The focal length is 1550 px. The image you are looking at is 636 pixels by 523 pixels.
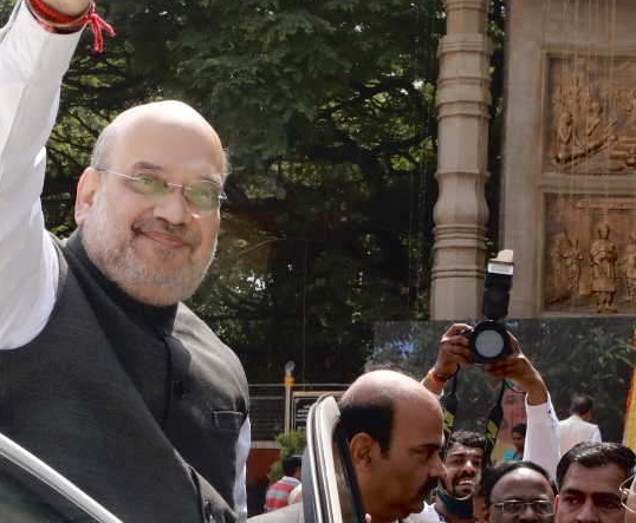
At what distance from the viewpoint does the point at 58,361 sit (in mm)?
2614

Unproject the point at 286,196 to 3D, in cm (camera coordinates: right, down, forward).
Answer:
(-48, -101, 2449)

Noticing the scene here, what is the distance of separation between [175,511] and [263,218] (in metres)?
22.0

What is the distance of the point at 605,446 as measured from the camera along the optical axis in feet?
16.4

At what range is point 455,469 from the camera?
23.8 feet

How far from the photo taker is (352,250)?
81.3 ft

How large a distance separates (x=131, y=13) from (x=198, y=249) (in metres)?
20.1

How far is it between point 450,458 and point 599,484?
259cm

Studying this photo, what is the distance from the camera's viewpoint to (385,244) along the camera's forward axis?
2484 centimetres

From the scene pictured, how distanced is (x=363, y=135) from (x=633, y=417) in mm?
11949

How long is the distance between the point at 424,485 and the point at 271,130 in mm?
17846

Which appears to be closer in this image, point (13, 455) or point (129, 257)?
point (13, 455)

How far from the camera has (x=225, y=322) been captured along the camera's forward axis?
80.7 ft

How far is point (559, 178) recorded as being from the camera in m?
20.8

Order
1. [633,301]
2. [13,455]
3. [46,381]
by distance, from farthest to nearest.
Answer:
[633,301] → [46,381] → [13,455]

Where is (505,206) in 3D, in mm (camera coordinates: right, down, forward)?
(2484, -742, 20577)

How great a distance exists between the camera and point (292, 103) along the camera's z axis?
20.9 m

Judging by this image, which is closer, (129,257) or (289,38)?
(129,257)

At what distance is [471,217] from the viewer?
20113mm

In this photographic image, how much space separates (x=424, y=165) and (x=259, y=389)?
466 centimetres

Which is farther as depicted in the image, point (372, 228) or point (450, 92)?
point (372, 228)

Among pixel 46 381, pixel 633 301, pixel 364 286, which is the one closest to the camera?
pixel 46 381

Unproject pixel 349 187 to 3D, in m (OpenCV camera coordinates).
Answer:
(0.50, -1.17, 24.75)
